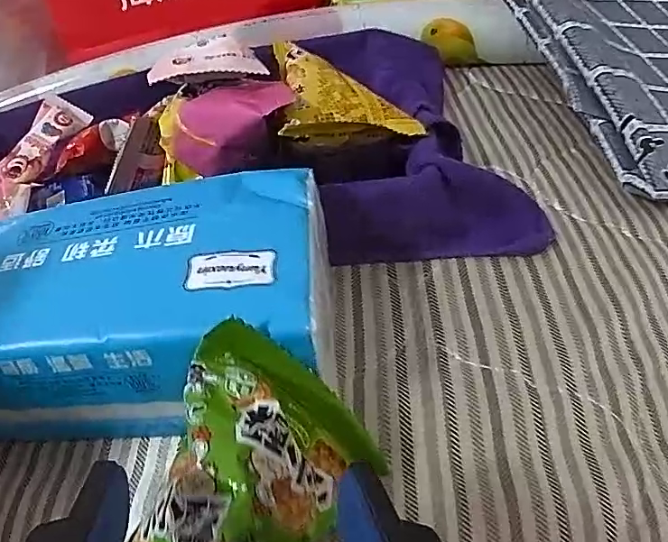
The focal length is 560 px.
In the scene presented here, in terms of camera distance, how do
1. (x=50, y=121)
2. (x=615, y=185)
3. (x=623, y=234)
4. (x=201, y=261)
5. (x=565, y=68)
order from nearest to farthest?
(x=201, y=261), (x=623, y=234), (x=615, y=185), (x=565, y=68), (x=50, y=121)

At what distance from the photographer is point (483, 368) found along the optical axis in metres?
0.200

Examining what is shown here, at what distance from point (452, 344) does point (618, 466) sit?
79mm

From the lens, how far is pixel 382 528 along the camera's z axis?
9.1 centimetres

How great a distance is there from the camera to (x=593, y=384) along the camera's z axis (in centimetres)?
18.9

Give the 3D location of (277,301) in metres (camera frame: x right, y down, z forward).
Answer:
(-0.016, 0.009, 0.156)

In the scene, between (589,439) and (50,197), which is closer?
(589,439)

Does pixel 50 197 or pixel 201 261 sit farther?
pixel 50 197

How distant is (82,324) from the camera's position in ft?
0.516

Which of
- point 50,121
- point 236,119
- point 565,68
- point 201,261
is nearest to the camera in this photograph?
point 201,261

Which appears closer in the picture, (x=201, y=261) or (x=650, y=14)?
(x=201, y=261)

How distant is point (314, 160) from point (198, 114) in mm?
55

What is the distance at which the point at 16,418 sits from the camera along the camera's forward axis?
7.04 inches

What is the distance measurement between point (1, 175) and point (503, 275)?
1.014 ft

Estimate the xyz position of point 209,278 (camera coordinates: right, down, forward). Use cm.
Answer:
(-3.7, 0.2, 16.4)

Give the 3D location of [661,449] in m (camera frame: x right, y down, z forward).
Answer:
(0.120, 0.058, 0.166)

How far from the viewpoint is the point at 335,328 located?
22.3 centimetres

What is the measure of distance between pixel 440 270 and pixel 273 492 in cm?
14.5

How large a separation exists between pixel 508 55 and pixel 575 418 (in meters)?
0.308

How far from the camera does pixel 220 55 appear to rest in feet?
0.781

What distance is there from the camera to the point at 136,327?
15.4 centimetres

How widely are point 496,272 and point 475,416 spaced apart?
75 millimetres

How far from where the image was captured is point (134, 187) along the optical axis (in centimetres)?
30.2
